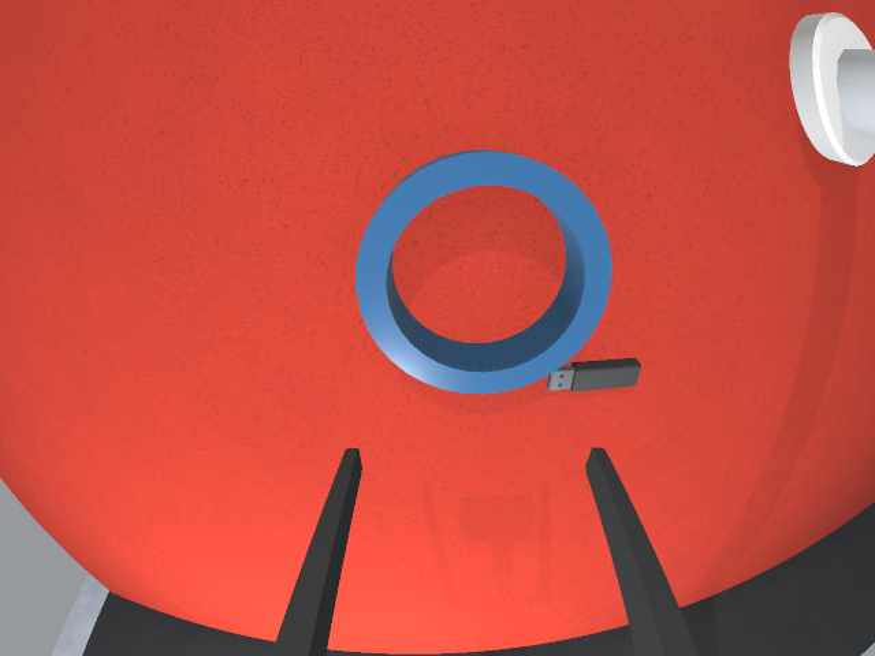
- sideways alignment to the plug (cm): 6.5 right
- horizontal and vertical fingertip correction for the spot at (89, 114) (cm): 18.9 left, 12.6 up
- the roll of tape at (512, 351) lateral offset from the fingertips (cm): 2.0 right
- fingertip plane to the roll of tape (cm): 6.7
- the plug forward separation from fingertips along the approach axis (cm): 7.3
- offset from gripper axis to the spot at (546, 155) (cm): 3.0 right, 8.1 up
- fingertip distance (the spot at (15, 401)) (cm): 43.9
